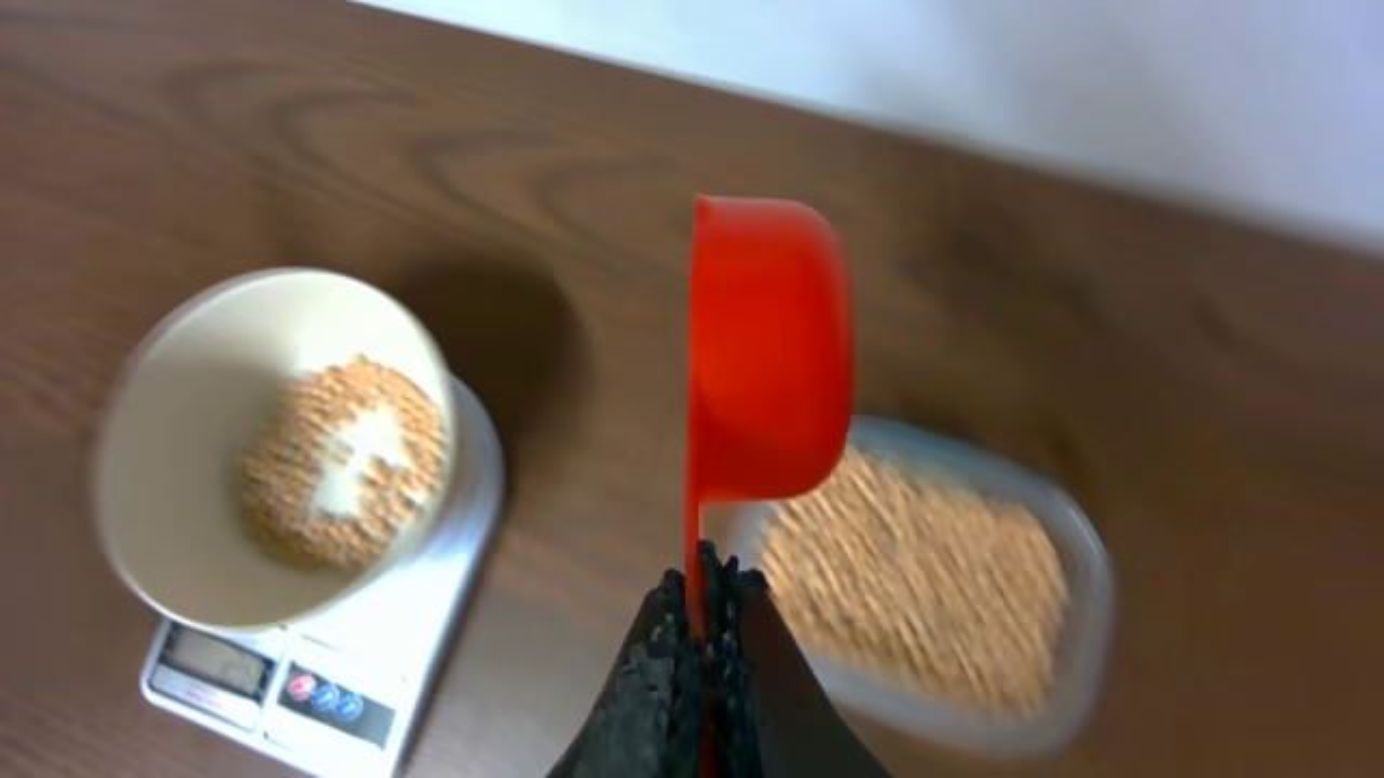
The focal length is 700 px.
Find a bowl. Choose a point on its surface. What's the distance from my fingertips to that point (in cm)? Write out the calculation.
Where the fingertips would meet: at (683, 643), depth: about 9.5 cm
Bowl: at (277, 441), depth: about 38.0 cm
Forward = object depth - fingertip depth = 38.0 - 9.5 = 28.5 cm
Right of the fingertips: about -22.2 cm
Down from the fingertips: about -0.4 cm
Total distance = sqrt(forward^2 + right^2 + down^2) = sqrt(28.5^2 + (-22.2)^2 + (-0.4)^2) = 36.1 cm
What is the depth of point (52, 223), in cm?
47.7
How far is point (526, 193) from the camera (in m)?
0.46
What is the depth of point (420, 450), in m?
0.37
